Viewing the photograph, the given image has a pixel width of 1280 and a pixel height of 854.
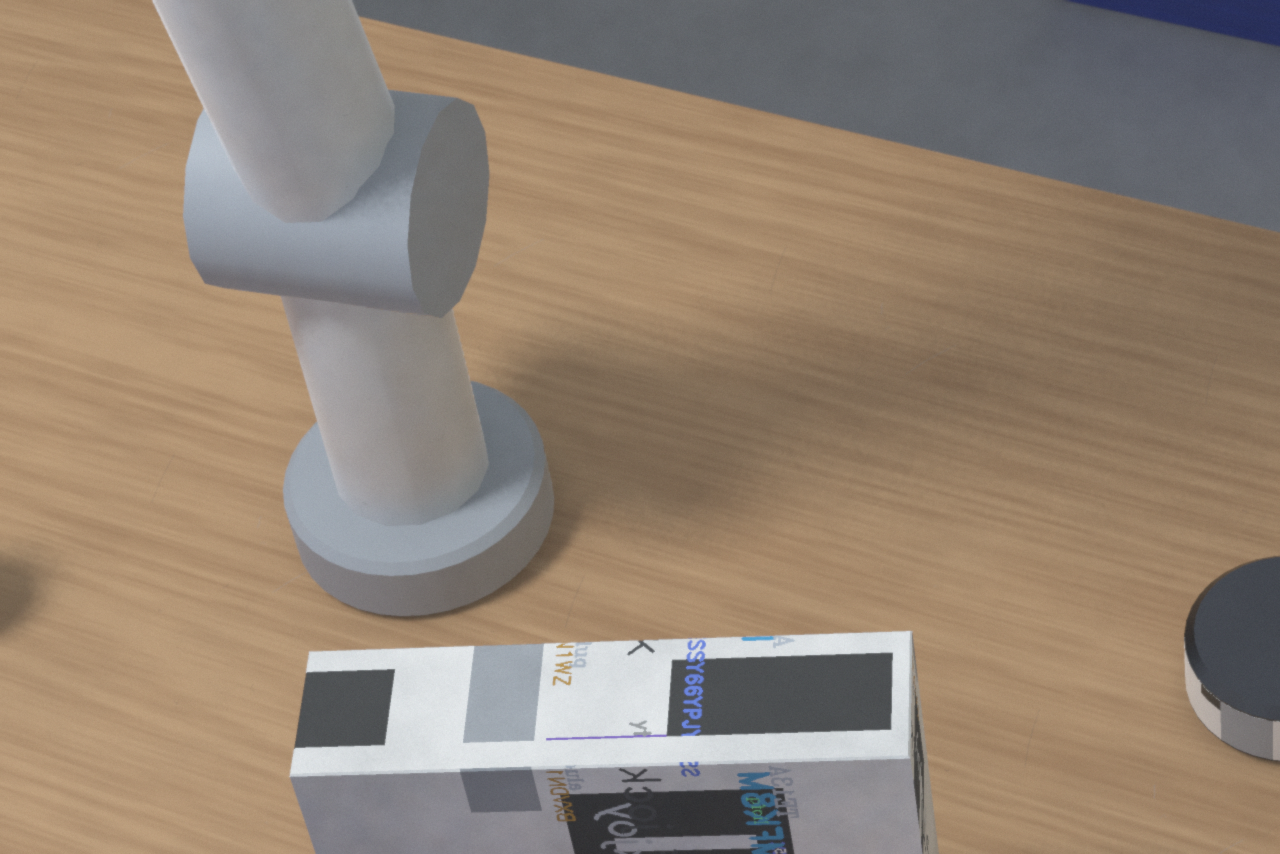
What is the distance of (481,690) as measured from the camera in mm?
1304

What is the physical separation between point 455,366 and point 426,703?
229 mm

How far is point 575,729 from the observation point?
1.29 metres

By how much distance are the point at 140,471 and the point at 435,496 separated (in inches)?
6.74

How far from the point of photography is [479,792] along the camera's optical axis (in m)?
1.29

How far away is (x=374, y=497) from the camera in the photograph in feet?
5.00

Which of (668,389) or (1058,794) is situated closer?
(1058,794)

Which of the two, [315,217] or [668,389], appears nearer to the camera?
[315,217]

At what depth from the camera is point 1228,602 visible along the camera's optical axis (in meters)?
1.45

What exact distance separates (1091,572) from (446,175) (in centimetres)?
32.6

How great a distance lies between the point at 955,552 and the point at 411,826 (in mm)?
324

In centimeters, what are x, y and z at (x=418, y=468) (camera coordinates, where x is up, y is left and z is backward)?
(-1.7, 9.3, -151.0)

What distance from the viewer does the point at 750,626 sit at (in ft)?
4.98

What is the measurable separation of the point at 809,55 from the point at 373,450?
162.6 centimetres

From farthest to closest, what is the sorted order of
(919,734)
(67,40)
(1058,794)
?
(67,40) → (1058,794) → (919,734)

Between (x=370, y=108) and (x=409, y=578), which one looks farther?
(x=409, y=578)

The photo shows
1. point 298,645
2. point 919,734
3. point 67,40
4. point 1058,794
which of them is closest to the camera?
point 919,734

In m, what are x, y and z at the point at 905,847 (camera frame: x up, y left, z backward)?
(-0.152, -0.096, -1.298)

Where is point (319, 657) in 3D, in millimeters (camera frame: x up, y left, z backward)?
(-85, 118, -1324)

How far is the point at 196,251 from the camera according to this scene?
4.659 ft

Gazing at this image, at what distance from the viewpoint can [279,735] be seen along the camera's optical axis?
151.1cm

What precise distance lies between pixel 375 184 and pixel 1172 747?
1.284ft

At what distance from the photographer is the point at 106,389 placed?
1663 mm
